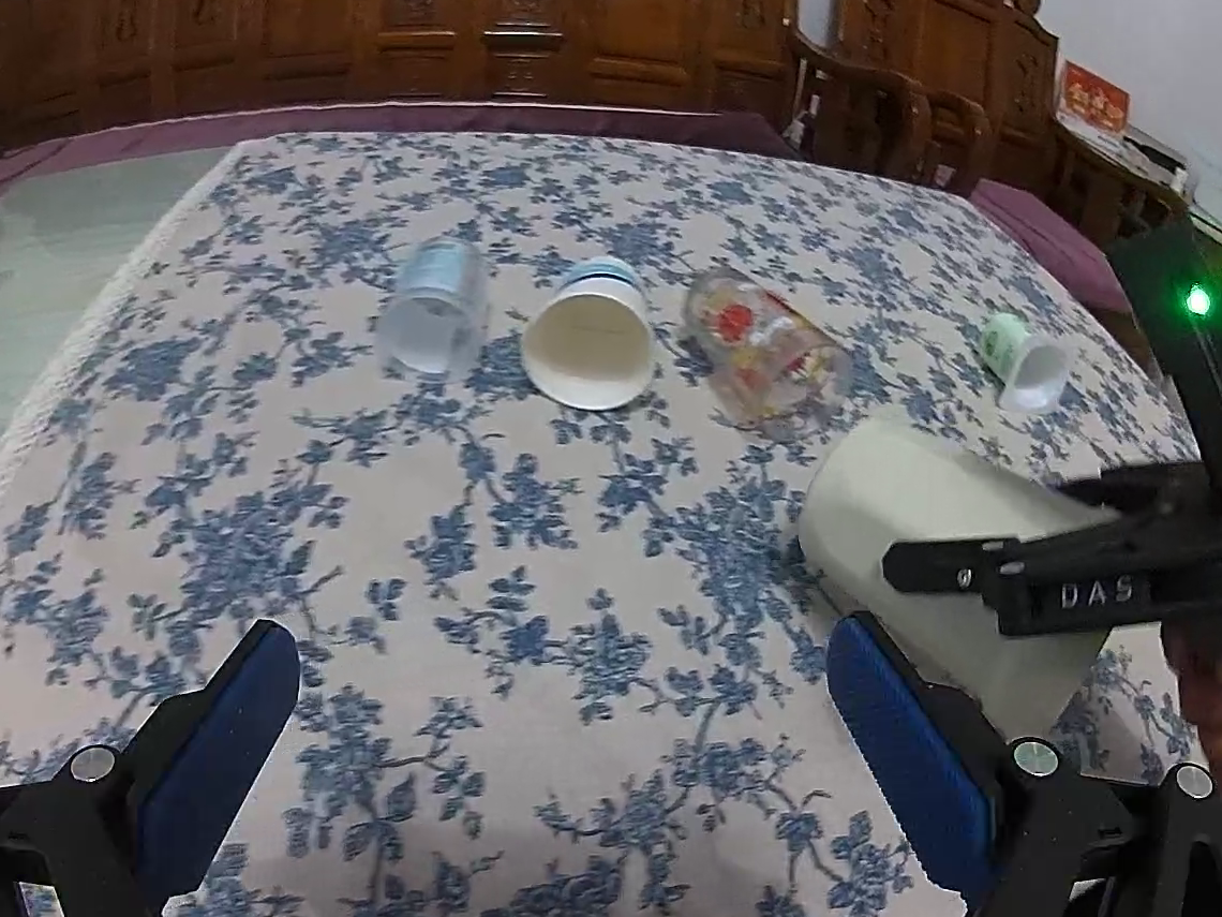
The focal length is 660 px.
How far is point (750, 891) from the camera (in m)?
0.18
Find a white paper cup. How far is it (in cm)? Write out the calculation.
Location: (586, 349)
Edge pixels: (521, 349), (648, 325)
Apparent size = √((648 - 521)² + (349 - 325)²) = 129 px
Real size ≈ 6.9 cm
Distance from the camera = focal length × real size / apparent size = 660 × 6.9 / 129 = 35.3 cm
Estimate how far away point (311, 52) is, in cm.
115.9
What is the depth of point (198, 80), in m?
1.15
